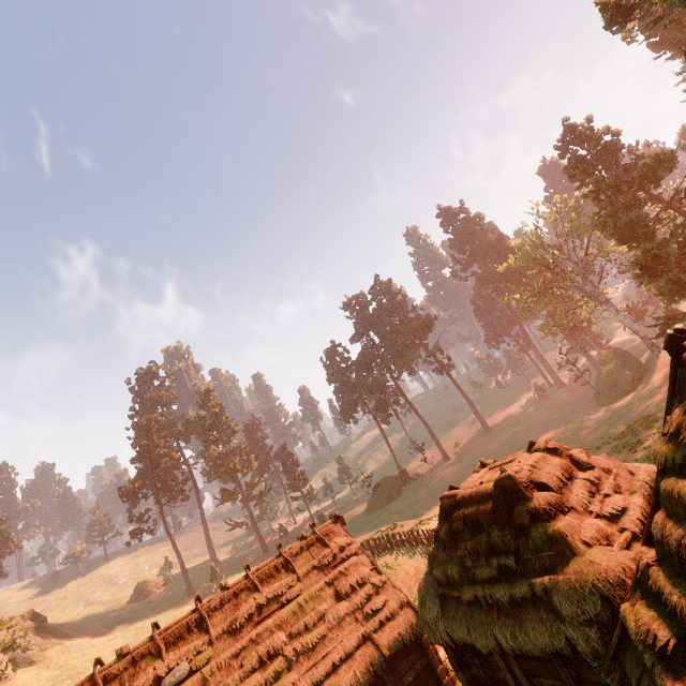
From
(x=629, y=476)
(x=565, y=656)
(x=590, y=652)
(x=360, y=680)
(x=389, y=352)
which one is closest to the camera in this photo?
(x=590, y=652)

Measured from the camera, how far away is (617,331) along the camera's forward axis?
242 ft

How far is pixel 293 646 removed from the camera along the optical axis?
523 inches

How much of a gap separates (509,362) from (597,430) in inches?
1837

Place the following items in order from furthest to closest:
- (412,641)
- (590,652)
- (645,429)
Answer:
(645,429), (412,641), (590,652)

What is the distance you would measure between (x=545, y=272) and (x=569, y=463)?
46.0 m

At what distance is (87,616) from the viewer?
2239 inches

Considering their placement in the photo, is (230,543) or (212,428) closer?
(212,428)

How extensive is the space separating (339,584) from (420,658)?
4078 millimetres

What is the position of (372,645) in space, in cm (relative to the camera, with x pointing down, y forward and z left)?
(1164, 1319, -113)

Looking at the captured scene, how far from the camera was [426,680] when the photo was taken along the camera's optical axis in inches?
527

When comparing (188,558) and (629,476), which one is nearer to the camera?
(629,476)

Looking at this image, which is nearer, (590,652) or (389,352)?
(590,652)

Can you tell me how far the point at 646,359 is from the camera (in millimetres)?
41562

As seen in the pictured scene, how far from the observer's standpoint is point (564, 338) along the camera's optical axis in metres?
54.0

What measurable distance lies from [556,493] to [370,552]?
25927 millimetres

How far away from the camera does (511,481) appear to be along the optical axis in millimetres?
9914

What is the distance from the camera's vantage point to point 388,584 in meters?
15.3

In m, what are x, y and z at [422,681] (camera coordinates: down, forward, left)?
(13.13, 13.32, -3.10)

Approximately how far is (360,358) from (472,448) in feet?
80.3

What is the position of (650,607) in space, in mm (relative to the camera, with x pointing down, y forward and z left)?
(4432, 5754, -5152)

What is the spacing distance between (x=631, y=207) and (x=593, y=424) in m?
21.7

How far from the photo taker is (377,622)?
1380cm
